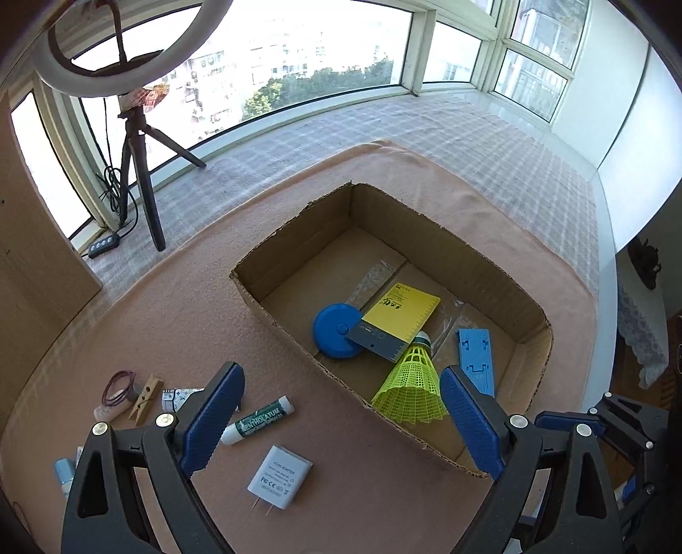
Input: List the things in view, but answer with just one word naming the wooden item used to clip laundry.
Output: Clothespin
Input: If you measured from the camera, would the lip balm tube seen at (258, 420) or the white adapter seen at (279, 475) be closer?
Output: the white adapter
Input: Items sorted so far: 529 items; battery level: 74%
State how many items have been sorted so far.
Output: 529 items
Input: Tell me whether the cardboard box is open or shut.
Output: The cardboard box is open at the top.
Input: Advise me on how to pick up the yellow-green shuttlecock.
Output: Grip it gently by its firm tip so the netted skirt doesn't get crushed.
